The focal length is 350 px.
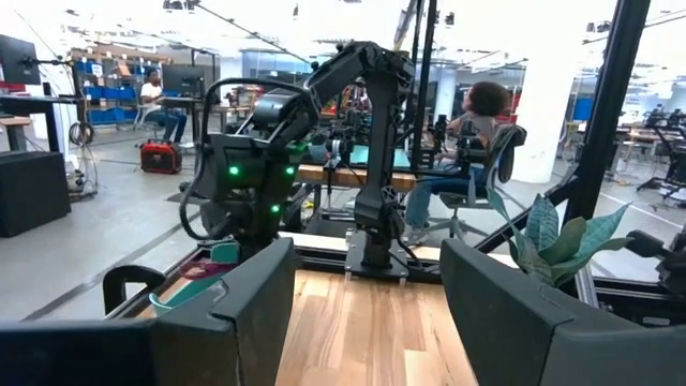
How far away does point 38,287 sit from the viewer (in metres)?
1.957

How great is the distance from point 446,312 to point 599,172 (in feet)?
1.168

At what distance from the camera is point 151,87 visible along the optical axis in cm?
503.7

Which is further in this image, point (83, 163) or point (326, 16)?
point (326, 16)

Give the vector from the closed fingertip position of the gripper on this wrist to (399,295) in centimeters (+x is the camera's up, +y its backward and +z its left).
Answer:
(-16.3, -52.5, -8.8)

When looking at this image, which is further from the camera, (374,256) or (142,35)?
(142,35)

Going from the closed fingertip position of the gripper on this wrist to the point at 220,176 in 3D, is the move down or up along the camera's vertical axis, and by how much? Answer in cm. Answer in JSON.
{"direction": "up", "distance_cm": 4.1}

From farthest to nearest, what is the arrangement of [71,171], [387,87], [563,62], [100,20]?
[100,20]
[563,62]
[71,171]
[387,87]

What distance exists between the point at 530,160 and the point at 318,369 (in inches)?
196.92

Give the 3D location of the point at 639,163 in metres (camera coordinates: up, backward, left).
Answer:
(0.462, -4.939, -4.234)

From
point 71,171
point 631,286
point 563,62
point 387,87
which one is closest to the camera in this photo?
point 387,87

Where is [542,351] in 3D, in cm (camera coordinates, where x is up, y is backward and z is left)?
(-2.7, -6.1, -3.5)

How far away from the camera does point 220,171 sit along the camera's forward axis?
390mm

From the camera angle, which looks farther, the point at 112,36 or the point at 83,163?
the point at 112,36

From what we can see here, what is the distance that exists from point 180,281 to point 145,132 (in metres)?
5.996

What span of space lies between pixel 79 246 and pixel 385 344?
2.793 m

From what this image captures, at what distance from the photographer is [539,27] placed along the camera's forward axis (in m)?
4.346

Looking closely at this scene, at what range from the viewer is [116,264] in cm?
226.6

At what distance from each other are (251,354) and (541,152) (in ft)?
17.454

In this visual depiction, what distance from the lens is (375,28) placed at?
4.816m

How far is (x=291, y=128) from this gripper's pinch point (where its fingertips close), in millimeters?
334

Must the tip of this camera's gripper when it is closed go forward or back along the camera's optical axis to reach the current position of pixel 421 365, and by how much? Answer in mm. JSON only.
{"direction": "forward", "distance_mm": 360}

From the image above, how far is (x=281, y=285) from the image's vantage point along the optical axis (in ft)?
0.284

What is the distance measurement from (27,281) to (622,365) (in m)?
2.769

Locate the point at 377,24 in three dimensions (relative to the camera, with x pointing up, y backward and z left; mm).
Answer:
(2375, -4786, -450)

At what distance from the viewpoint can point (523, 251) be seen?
50.4 cm

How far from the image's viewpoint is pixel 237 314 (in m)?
0.062
